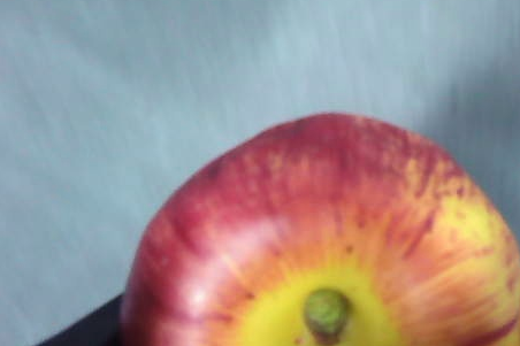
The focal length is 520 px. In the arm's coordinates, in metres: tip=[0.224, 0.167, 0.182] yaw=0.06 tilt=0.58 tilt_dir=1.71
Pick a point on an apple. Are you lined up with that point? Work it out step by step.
Apple: at (328, 274)
Where the gripper would land: (341, 271)
Offset right in the picture ≈ 0.000 m
Offset up in the picture ≈ 0.001 m
Picture right, in the arm's axes = (cos(yaw), sin(yaw)) = (cos(0.06), sin(0.06)) = (0.998, 0.060)
Picture up, in the arm's axes = (-sin(yaw), cos(yaw)) = (-0.060, 0.998)
Move = offset right × picture right + offset up × picture up = 0.000 × (0.998, 0.060) + 0.001 × (-0.060, 0.998) = (0.000, 0.001) m
New position = tip + move = (0.224, 0.167) + (0.000, 0.001) = (0.224, 0.168) m
Distance to move = √(0.000² + 0.001²) = 0.001 m
Lined up (within 0.02 m)? 0.001 < 0.02, so yes
